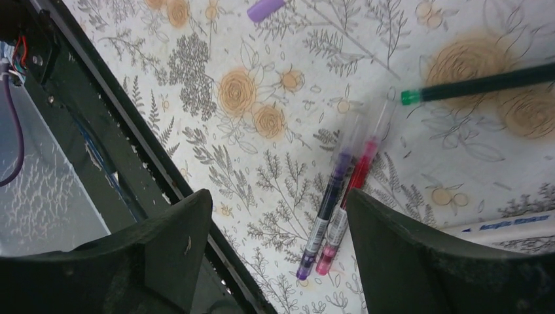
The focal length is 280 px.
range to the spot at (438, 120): 179 millimeters
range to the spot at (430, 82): 179 millimeters
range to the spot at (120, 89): 334 millimeters
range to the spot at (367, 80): 197 millimeters
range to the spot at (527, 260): 41 millimeters
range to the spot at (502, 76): 156 millimeters
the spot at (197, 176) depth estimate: 286 millimeters
